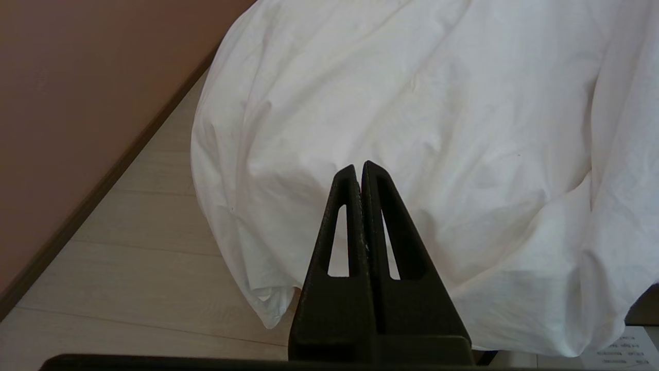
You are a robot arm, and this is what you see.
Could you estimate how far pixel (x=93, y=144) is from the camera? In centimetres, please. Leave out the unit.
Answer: 107.7
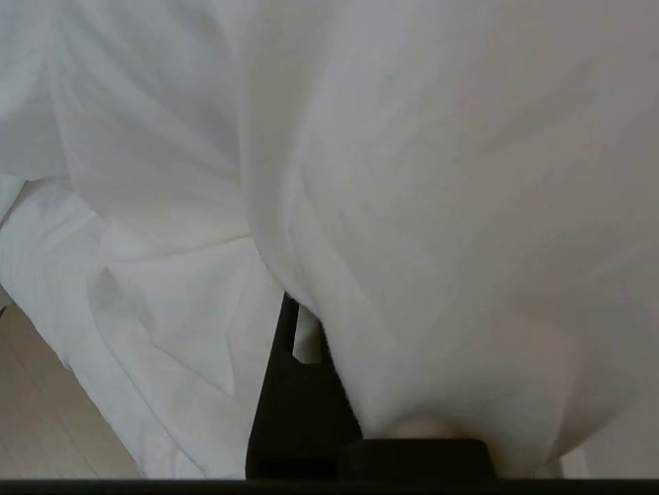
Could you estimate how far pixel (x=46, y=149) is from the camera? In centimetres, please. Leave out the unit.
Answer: 36.3
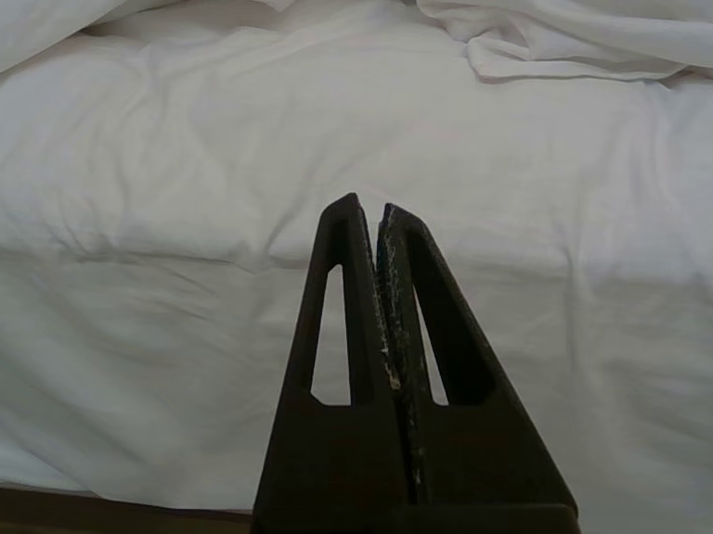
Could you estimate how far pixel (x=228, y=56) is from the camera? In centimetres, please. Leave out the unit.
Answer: 35.3
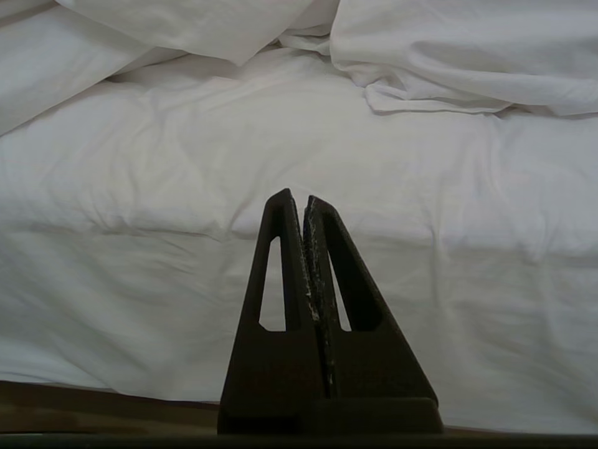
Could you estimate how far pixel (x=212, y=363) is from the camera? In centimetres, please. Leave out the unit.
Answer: 39.7
